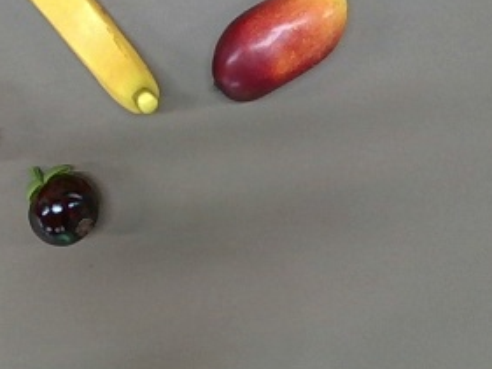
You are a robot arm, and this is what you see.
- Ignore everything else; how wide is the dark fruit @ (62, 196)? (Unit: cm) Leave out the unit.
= 5.5
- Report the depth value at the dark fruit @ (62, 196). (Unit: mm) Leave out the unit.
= 549
